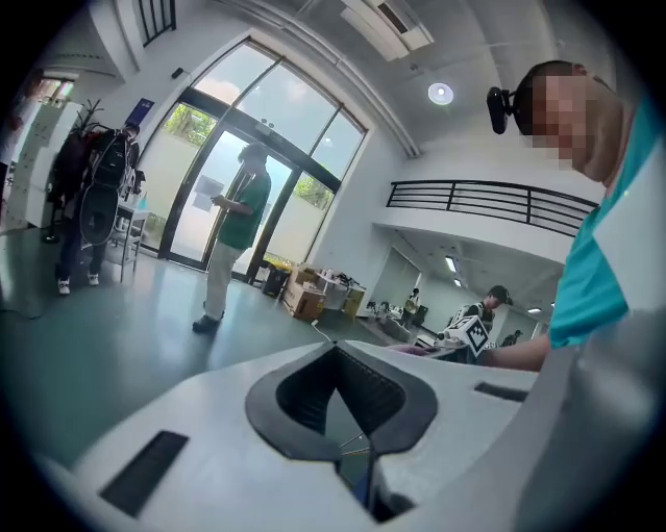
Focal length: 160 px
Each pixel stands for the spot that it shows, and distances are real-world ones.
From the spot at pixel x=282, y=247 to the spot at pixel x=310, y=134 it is 2.43 m.
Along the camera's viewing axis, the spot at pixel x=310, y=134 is 2.66 m out.
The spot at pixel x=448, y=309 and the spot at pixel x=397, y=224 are 5.43 m apart.
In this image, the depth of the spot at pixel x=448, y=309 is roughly 5.98 m.
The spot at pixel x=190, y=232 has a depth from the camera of 2.05 m.
